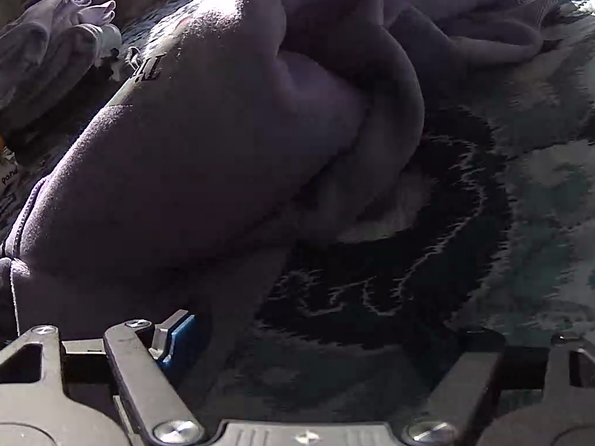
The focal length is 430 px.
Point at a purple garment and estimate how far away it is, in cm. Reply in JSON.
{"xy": [275, 116], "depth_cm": 17.1}
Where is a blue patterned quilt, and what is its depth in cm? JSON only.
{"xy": [594, 190], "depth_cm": 15.1}
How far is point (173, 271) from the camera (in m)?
0.215
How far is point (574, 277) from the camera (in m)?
0.135
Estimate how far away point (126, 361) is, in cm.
7.9
